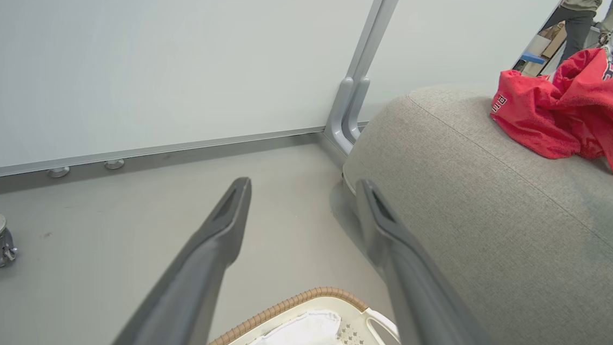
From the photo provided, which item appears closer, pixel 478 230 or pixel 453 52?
pixel 478 230

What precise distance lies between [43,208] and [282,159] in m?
0.533

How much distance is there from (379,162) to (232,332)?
0.360 meters

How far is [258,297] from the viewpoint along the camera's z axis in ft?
1.511

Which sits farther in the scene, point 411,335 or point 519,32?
point 519,32

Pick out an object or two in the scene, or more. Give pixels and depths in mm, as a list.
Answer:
- seat [491,212]: 365 mm
- grey post [353,99]: 785 mm
- red clothing [560,116]: 356 mm

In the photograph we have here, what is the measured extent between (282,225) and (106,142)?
0.390 metres

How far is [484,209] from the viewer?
371 millimetres

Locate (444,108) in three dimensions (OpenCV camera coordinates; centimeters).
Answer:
(23.0, -10.7, 44.2)

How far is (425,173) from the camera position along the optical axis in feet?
1.401

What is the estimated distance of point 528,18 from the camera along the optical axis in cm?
103.0

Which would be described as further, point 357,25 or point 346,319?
point 357,25

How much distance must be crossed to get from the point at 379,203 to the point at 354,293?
489 mm

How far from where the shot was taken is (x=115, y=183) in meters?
0.543

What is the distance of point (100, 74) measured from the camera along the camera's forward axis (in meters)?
0.404

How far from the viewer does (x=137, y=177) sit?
1.873ft

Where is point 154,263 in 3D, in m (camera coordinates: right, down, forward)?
(-0.267, 0.160, 0.450)

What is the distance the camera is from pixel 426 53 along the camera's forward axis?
0.834m
